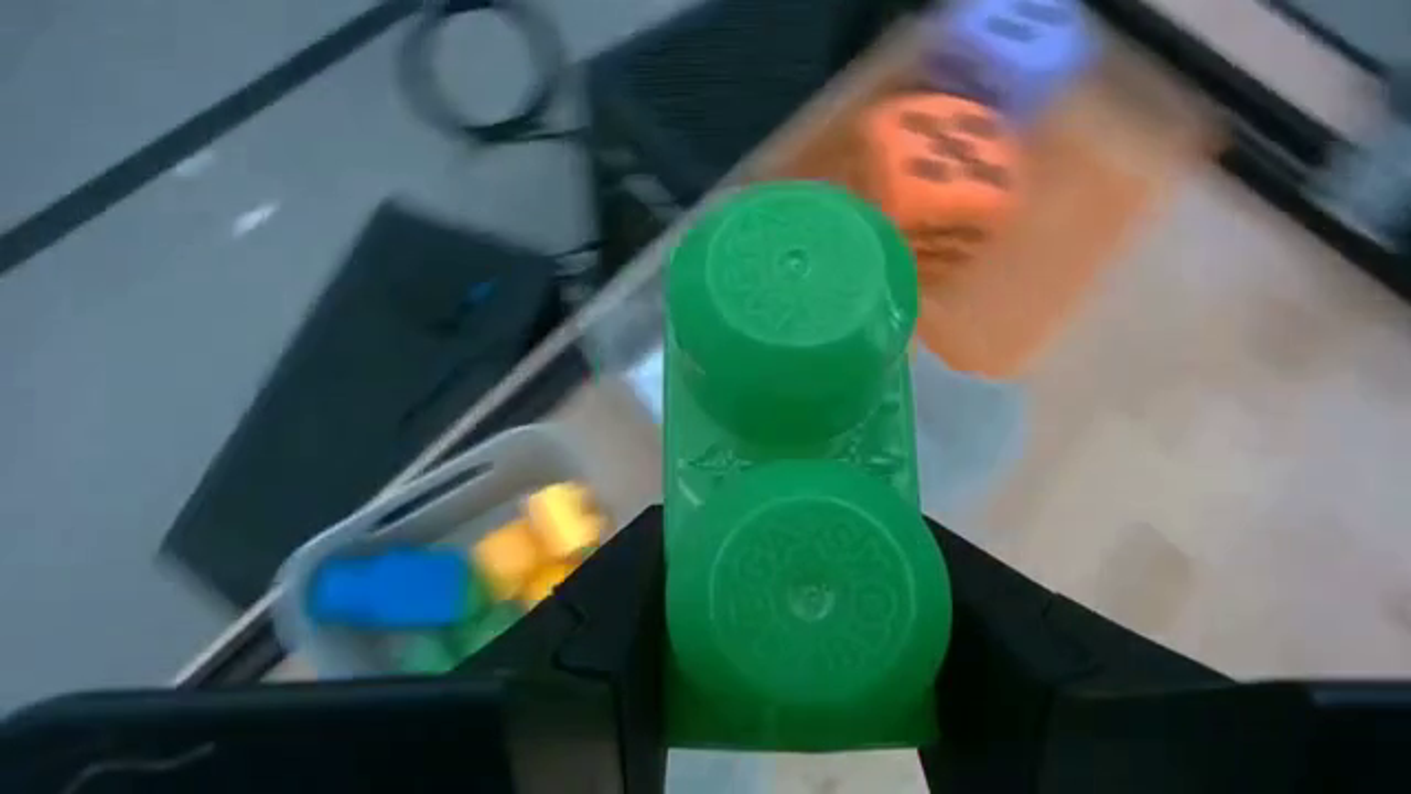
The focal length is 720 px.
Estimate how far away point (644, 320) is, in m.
0.39
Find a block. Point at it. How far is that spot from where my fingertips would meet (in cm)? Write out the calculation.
Where the fingertips would meet: at (777, 529), depth ≈ 11.0 cm
Block: at (1010, 47), depth ≈ 43.9 cm
Ahead = object depth - fingertip depth = 43.9 - 11.0 = 32.9 cm
Right of the fingertips ≈ 17.6 cm
Down from the fingertips ≈ -24.0 cm
Straight-line distance = sqrt(ahead^2 + right^2 + down^2) = sqrt(32.9^2 + 17.6^2 + (-24.0)^2) = 44.4 cm
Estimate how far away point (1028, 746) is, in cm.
6.2
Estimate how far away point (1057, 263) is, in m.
0.48
